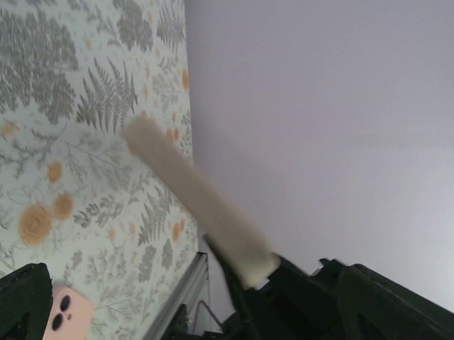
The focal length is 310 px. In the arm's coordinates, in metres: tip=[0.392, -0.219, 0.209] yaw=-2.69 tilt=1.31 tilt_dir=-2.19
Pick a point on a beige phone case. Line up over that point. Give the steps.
Beige phone case: pixel (69, 320)
Going straight down, the gripper lands: left of the picture
Gap right in the picture ≈ 0.184 m
Gap up in the picture ≈ -0.114 m
Picture right, in the arm's axes = (cos(yaw), sin(yaw)) = (cos(-2.69), sin(-2.69)) = (-0.900, -0.436)
Picture up, in the arm's axes = (-sin(yaw), cos(yaw)) = (0.436, -0.900)
Move = gap right × picture right + gap up × picture up = 0.184 × (-0.900, -0.436) + (-0.114) × (0.436, -0.900) = (-0.215, 0.022) m
New position = tip + move = (0.392, -0.219) + (-0.215, 0.022) = (0.177, -0.197) m
Length of the move = √((-0.215)² + 0.022²) = 0.216 m
Lined up before moving (within 0.02 m)? 0.216 ≥ 0.02, so no
